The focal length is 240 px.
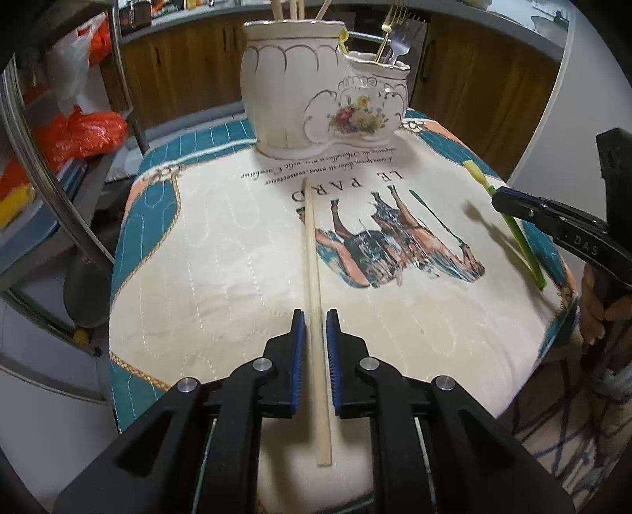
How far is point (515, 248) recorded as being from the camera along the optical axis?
17.4 centimetres

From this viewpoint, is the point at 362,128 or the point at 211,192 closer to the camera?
the point at 211,192

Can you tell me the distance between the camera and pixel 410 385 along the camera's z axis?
6.9 cm

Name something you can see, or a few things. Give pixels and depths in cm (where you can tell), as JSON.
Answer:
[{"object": "metal rack", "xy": [59, 190]}, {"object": "wooden chopstick", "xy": [314, 285], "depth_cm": 14.5}, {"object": "quilted cloth", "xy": [205, 277], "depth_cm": 14.2}, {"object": "ceramic holder", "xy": [316, 91], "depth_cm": 15.7}]

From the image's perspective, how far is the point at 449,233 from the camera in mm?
177

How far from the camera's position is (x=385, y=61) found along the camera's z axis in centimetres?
19.5

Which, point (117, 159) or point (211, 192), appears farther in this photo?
point (117, 159)

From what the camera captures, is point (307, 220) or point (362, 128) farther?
point (362, 128)

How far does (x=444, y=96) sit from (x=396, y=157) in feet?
1.678

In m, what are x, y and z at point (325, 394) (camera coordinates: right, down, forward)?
(0.006, 0.067, 0.108)

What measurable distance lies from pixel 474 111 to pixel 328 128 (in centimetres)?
52.6

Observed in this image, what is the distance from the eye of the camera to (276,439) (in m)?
0.094

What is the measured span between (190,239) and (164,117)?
157.4cm

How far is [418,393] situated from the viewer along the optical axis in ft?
0.212

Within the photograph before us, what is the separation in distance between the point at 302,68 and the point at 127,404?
25.0cm

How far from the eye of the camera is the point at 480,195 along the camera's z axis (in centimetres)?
21.4

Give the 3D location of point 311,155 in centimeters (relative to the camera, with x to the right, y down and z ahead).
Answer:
(-0.2, -10.0, 22.0)

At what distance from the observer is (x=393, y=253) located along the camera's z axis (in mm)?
161
